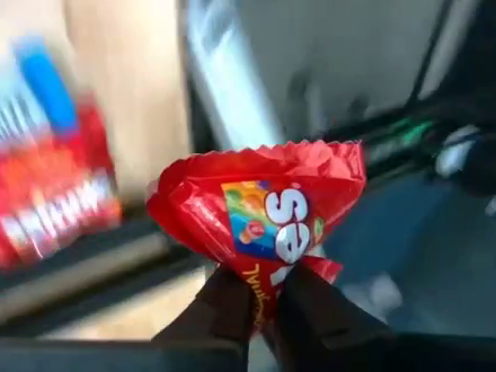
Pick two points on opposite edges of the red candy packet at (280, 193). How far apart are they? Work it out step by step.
Actual size ≈ 3.9 cm
Opposite edges: (213, 259), (334, 143)
Apparent size = sqrt((334 - 213)^2 + (259 - 143)^2) = 168 px
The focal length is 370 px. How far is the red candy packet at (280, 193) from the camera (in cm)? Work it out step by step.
Distance from the camera = focal length * actual size / apparent size = 370 * 3.9 / 168 = 8.6 cm
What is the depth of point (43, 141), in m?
0.165
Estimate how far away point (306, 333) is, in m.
0.064
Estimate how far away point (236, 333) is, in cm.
6.1
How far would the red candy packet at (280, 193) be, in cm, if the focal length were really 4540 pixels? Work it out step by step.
Distance from the camera = focal length * actual size / apparent size = 4540 * 3.9 / 168 = 105.4 cm
